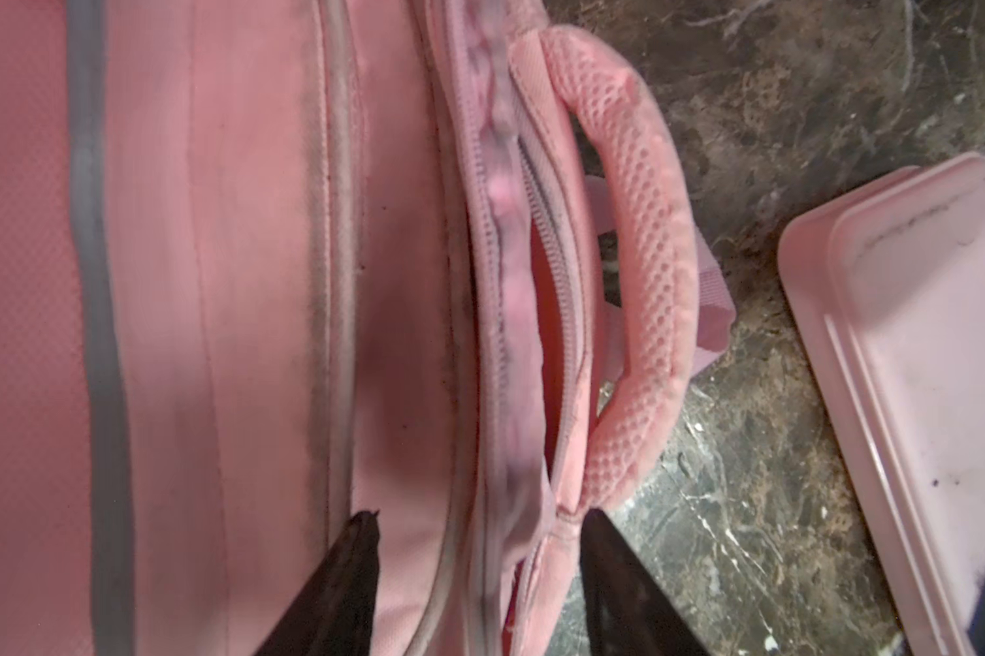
Looking down the gripper's axis, how far ahead of the tips is the flat pink pencil case at x=933, y=380? Round it. 3 inches
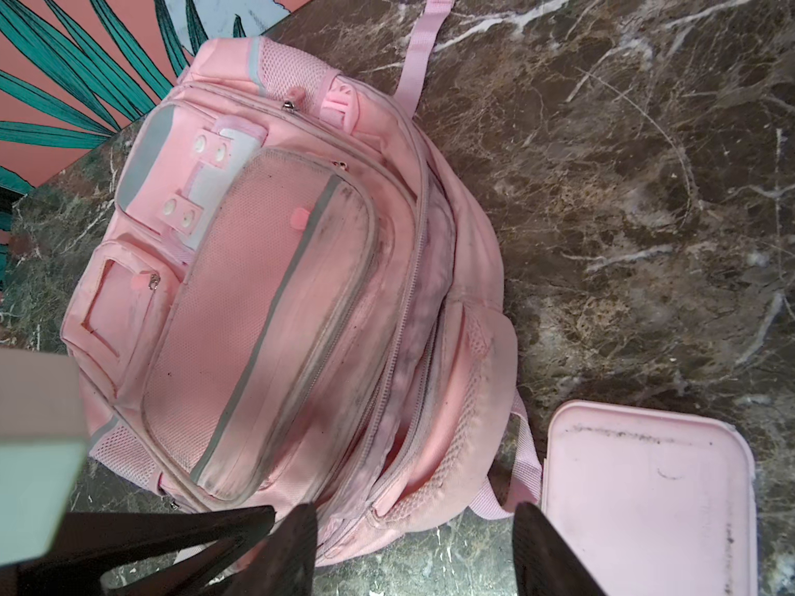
Looking down the gripper's axis, how far ahead of the tips is the pencil case at x=649, y=512? Round it. 2 inches
